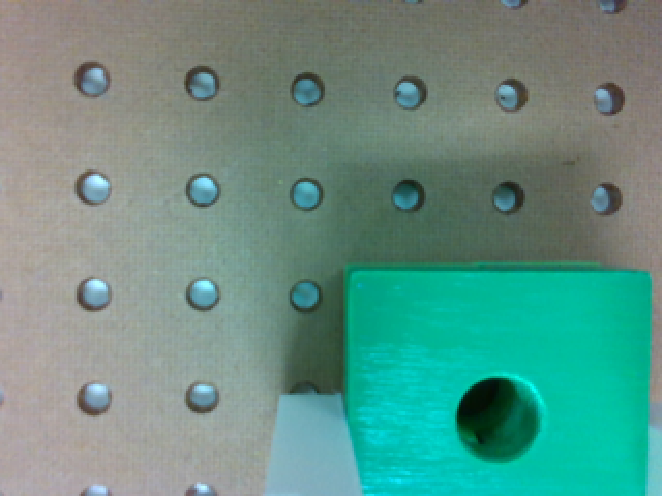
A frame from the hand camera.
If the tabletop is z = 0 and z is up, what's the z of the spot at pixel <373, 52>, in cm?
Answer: 0.0 cm
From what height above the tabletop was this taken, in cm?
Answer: 15.6 cm
